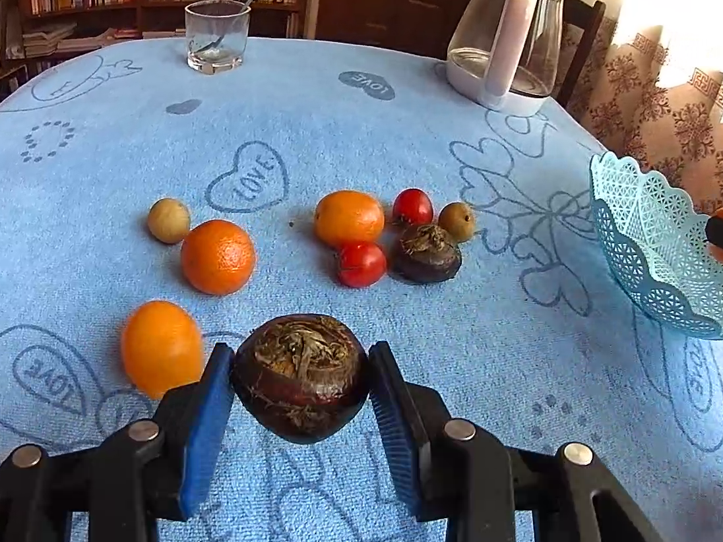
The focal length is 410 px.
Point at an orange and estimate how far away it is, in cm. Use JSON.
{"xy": [215, 250], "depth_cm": 19.6}
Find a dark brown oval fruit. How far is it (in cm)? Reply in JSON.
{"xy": [299, 380], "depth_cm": 10.3}
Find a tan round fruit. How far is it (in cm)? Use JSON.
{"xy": [167, 217], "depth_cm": 22.7}
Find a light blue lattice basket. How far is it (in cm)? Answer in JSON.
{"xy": [636, 252], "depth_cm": 19.6}
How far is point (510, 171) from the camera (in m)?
0.341
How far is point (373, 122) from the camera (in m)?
0.369
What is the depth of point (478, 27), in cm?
43.8
